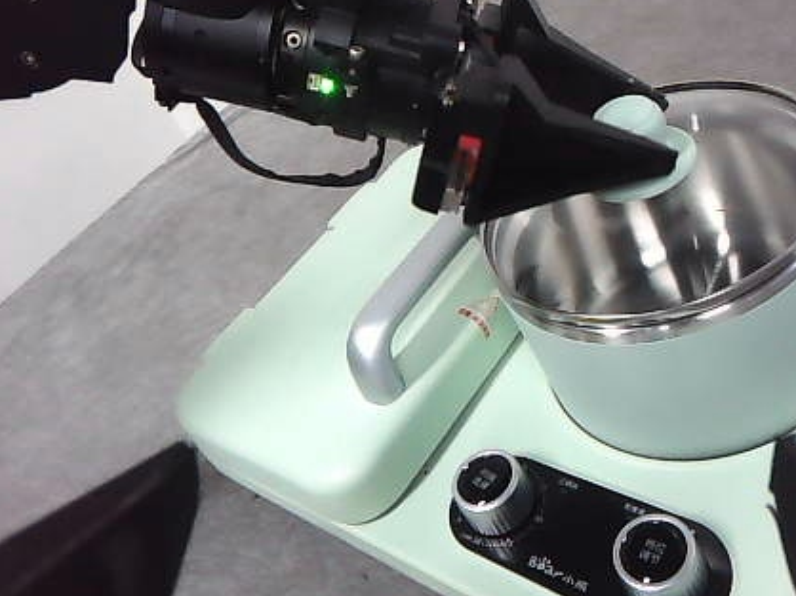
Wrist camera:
| end effector lateral offset to the lid located at (783, 168) | 0.131 m to the right. |
| the lid located at (783, 168) z distance from camera | 0.376 m. |
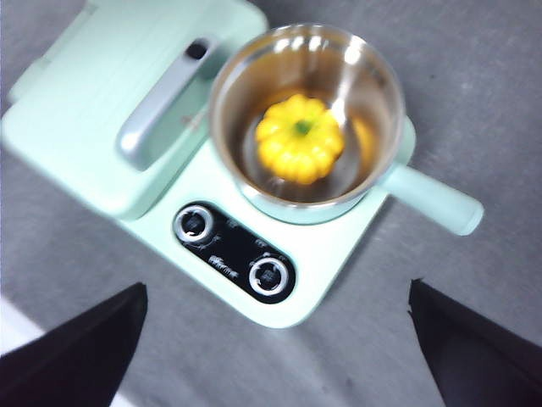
| end effector lateral offset to the lid | 0.196 m to the left. |
| the lid z distance from camera | 0.374 m. |
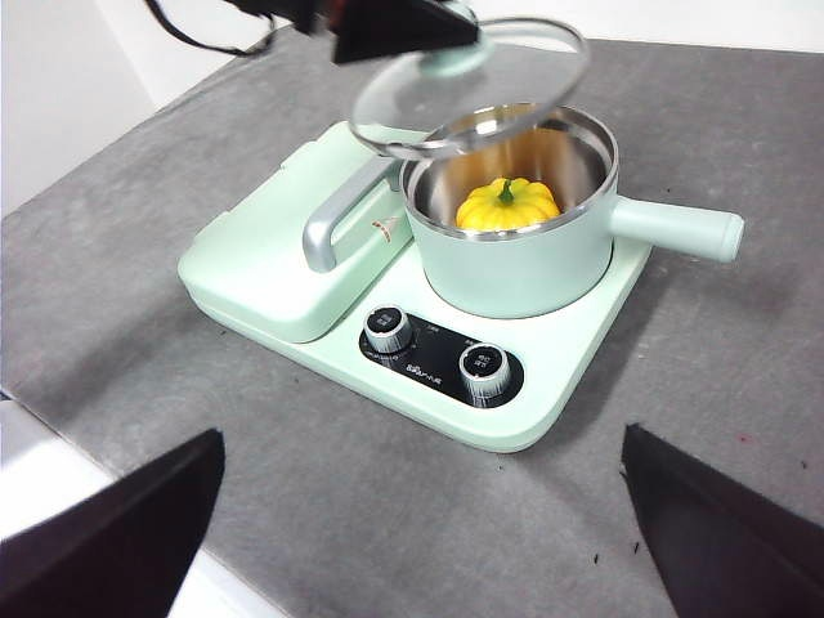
| end effector lateral offset to the pumpkin | 0.064 m to the right. |
| the pumpkin z distance from camera | 0.446 m. |
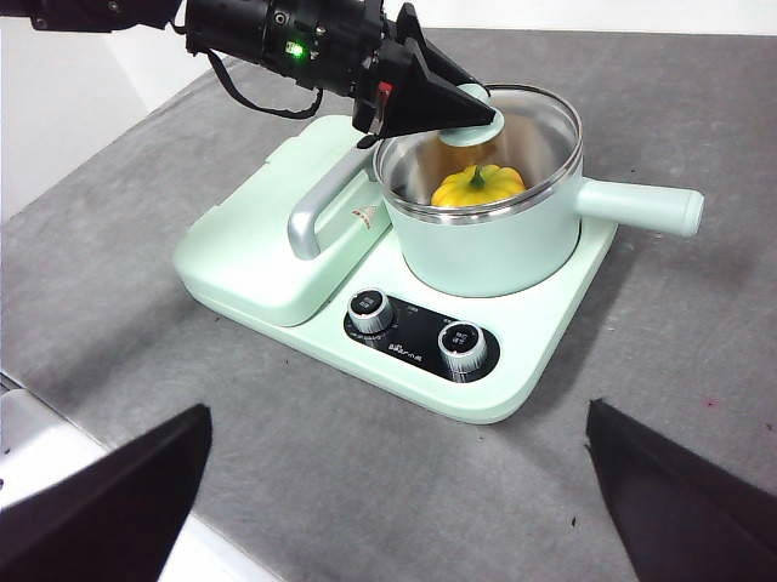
| end effector lateral offset to the yellow pumpkin | 0.068 m to the right. |
| the yellow pumpkin z distance from camera | 0.449 m. |
